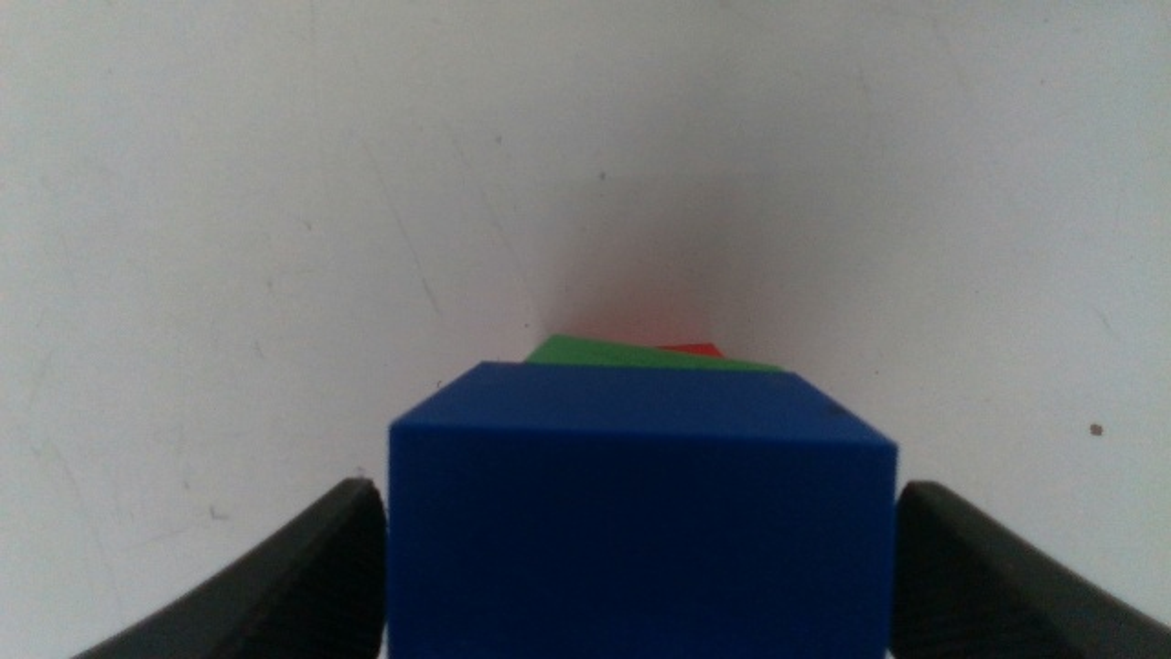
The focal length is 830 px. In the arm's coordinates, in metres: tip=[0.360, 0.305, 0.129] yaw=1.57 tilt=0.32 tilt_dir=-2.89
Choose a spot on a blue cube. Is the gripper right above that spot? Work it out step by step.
Blue cube: at (644, 509)
Going straight down, the gripper lands at: (632, 548)
Gap right in the picture ≈ 0.002 m
Gap up in the picture ≈ 0.009 m
Picture right, in the arm's axes = (cos(yaw), sin(yaw)) = (cos(1.57), sin(1.57)) = (0.001, 1.000)
Picture up, in the arm's axes = (-sin(yaw), cos(yaw)) = (-1.000, 0.001)
Move = gap right × picture right + gap up × picture up = 0.002 × (0.001, 1.000) + 0.009 × (-1.000, 0.001) = (-0.009, 0.002) m
New position = tip + move = (0.360, 0.305) + (-0.009, 0.002) = (0.351, 0.307) m
Distance to move = √((-0.009)² + 0.002²) = 0.009 m
Lined up (within 0.02 m)? 0.009 < 0.02, so yes
